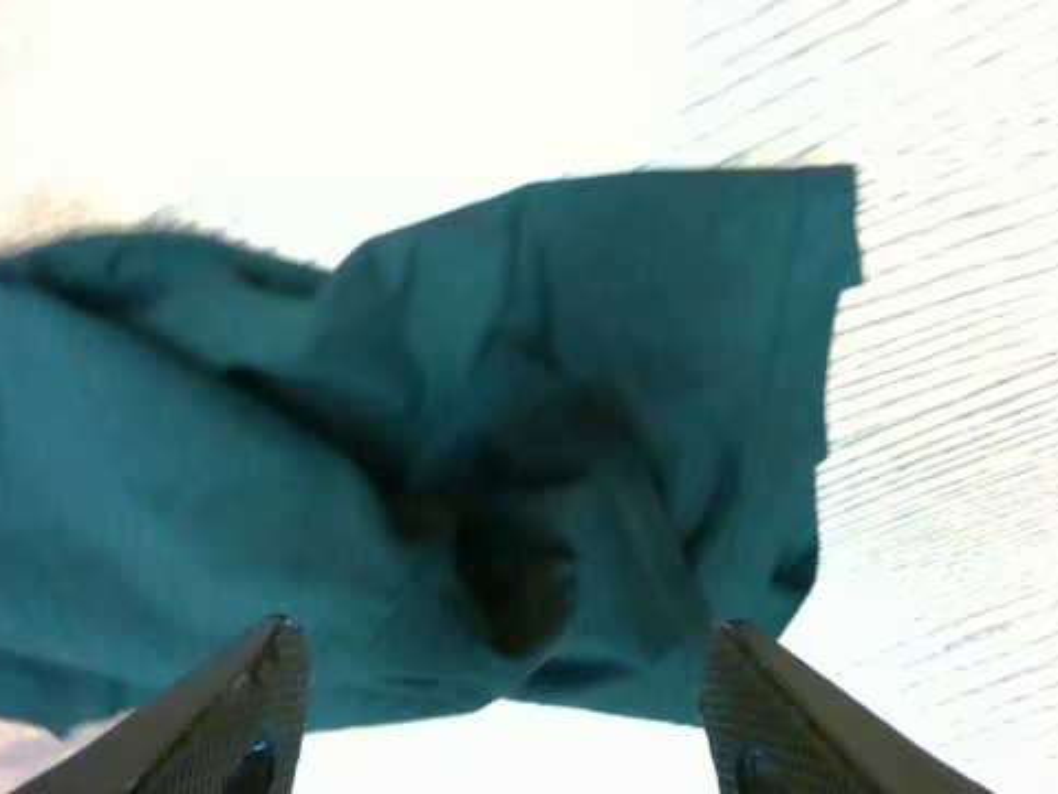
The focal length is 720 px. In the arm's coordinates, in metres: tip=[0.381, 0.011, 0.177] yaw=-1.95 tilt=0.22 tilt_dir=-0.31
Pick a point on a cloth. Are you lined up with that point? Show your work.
Cloth: pixel (463, 442)
Going straight down, the gripper lands at: (513, 386)
Offset right in the picture ≈ -0.019 m
Offset up in the picture ≈ -0.022 m
Picture right, in the arm's axes = (cos(yaw), sin(yaw)) = (cos(-1.95), sin(-1.95)) = (-0.370, -0.929)
Picture up, in the arm's axes = (-sin(yaw), cos(yaw)) = (0.929, -0.370)
Move = offset right × picture right + offset up × picture up = -0.019 × (-0.370, -0.929) + (-0.022) × (0.929, -0.370) = (-0.013, 0.026) m
Goal = tip + move = (0.381, 0.011) + (-0.013, 0.026) = (0.368, 0.037) m
Distance to move = √((-0.013)² + 0.026²) = 0.029 m
Lined up (within 0.02 m)? 0.029 ≥ 0.02, so no
